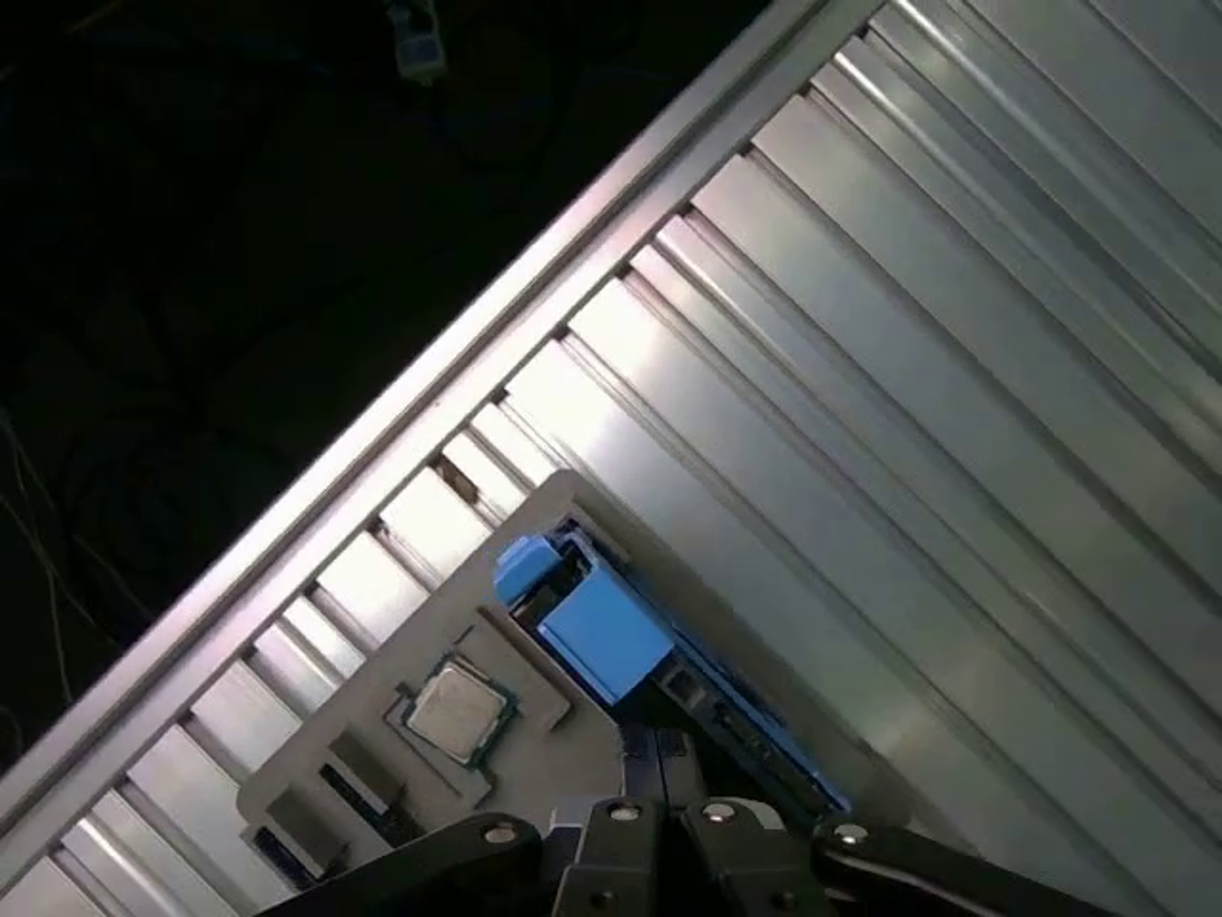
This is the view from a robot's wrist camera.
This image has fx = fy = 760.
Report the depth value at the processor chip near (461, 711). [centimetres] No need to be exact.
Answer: Its depth is about 31 centimetres.
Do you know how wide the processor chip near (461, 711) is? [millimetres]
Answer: Just about 36 millimetres.
